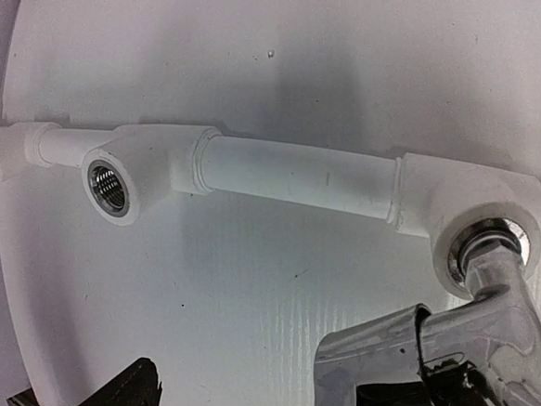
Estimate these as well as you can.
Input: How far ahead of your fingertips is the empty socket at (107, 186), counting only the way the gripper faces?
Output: approximately 5.5 cm
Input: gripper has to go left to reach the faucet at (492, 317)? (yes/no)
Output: no
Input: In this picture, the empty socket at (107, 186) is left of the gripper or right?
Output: left
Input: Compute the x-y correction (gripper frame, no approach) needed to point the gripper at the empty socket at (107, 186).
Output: 8.1 cm to the left, 4.6 cm up
